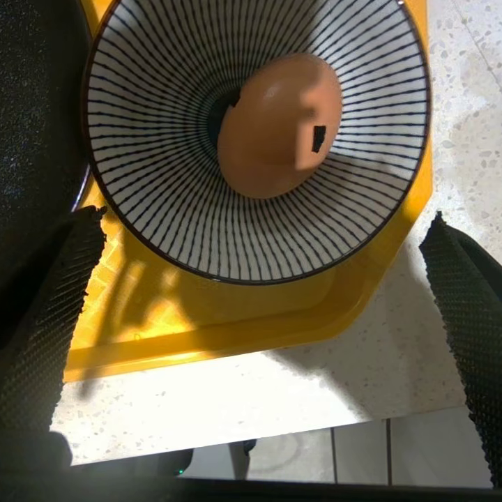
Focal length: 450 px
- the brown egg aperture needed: 1.6 in
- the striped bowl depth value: 7.1 in
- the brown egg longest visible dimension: 2.3 in
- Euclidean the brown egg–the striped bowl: 1.9 in
